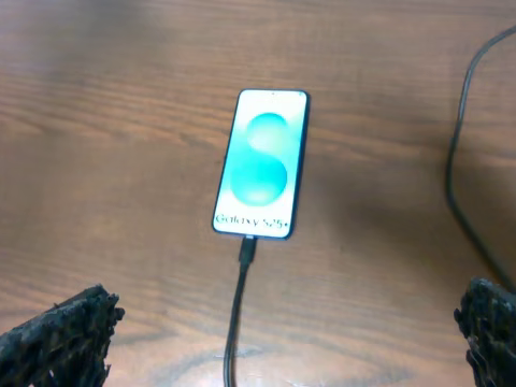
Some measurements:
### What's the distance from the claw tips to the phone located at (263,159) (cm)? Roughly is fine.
That's about 25 centimeters.

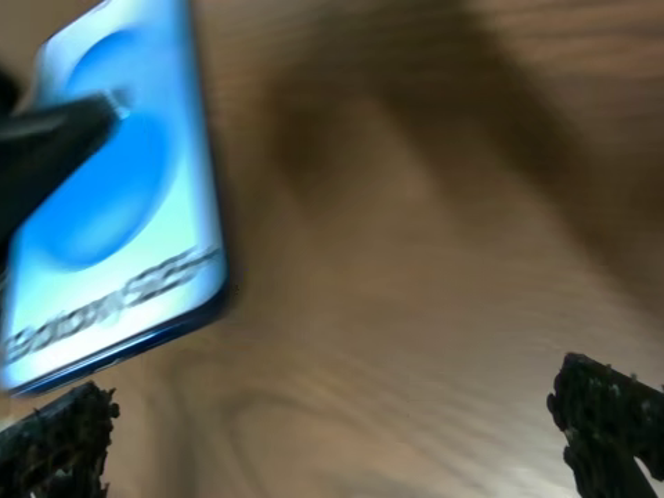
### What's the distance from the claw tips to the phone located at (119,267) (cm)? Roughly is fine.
That's about 6 centimeters.

